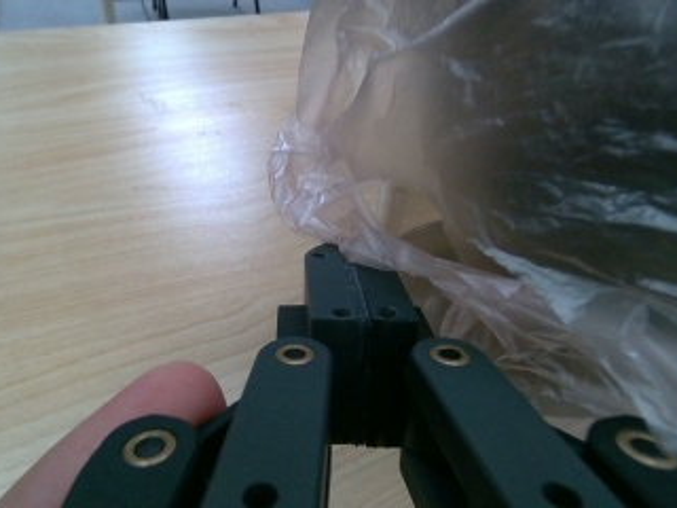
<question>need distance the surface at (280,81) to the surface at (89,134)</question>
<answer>Measured in 3D, the distance from the surface at (280,81) to the surface at (89,134) is 14.6 cm.</answer>
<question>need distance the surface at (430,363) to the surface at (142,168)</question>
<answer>Measured in 3D, the distance from the surface at (430,363) to the surface at (142,168) is 22.7 cm.</answer>
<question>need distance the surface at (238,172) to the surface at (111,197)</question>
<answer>Measured in 3D, the distance from the surface at (238,172) to the surface at (111,197) is 7.0 cm.</answer>
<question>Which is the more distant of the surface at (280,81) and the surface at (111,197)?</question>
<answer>Between the surface at (280,81) and the surface at (111,197), the one lying at greater depth is the surface at (280,81).</answer>
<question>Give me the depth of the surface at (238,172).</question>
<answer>In camera coordinates, the surface at (238,172) has a depth of 25.9 cm.</answer>
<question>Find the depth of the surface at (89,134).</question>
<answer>The picture puts the surface at (89,134) at a depth of 26.7 cm.</answer>
